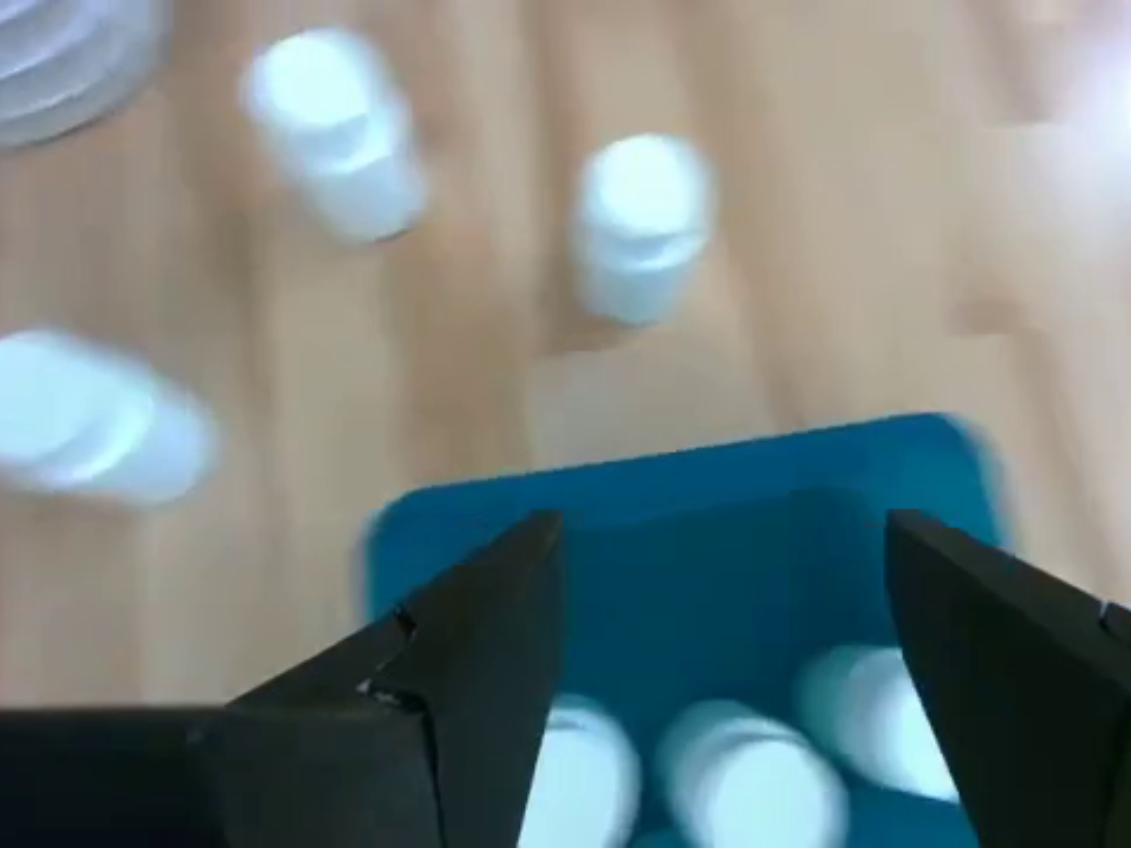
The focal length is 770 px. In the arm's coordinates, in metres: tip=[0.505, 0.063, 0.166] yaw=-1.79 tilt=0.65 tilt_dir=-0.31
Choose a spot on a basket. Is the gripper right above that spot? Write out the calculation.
Basket: pixel (677, 554)
Spot straight below the gripper: (668, 611)
Error right in the image ~ 0.003 m
Error up in the image ~ 0.020 m
Image right, in the arm's axes = (cos(yaw), sin(yaw)) = (cos(-1.79), sin(-1.79)) = (-0.217, -0.976)
Image up, in the arm's axes = (-sin(yaw), cos(yaw)) = (0.976, -0.217)
Move = error right * image right + error up * image up = 0.003 * (-0.217, -0.976) + 0.020 * (0.976, -0.217) = (0.019, -0.007) m
Goal = tip + move = (0.505, 0.063) + (0.019, -0.007) = (0.524, 0.056) m
Distance to move = sqrt(0.019**2 + (-0.007)**2) = 0.02025 m
Lined up (within 0.02 m)? 0.02025 >= 0.02, so no
